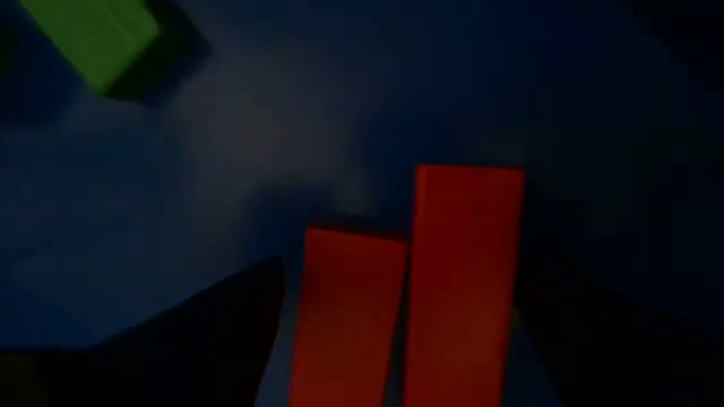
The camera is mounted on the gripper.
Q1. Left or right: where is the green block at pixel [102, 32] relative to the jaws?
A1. Left!

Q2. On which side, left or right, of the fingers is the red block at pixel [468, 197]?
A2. The red block at pixel [468, 197]? right.

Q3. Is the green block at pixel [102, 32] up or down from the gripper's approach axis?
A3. The gripper should go up.

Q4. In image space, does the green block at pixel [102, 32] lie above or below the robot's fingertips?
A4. The green block at pixel [102, 32] appears above the robot's fingertips in the image.

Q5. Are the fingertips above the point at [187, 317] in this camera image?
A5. Yes.

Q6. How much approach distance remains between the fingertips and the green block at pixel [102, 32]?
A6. About 19 mm, forward only.

